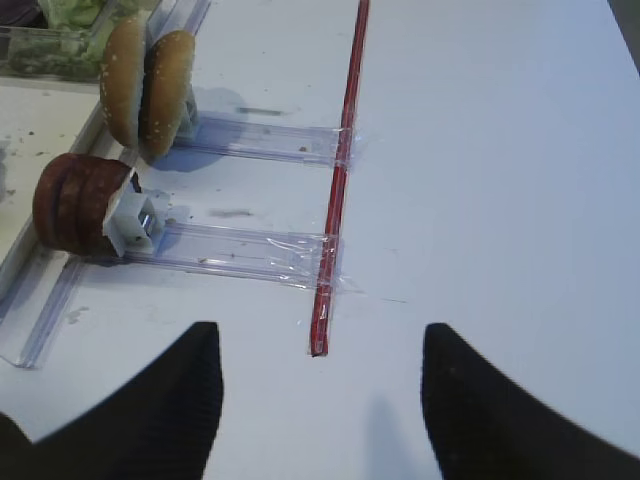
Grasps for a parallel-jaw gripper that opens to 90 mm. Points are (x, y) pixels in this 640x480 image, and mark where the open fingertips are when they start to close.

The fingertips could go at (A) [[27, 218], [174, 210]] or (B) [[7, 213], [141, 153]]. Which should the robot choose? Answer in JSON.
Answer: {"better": "A", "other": "slips"}

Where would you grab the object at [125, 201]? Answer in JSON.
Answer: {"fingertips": [[20, 245], [160, 183]]}

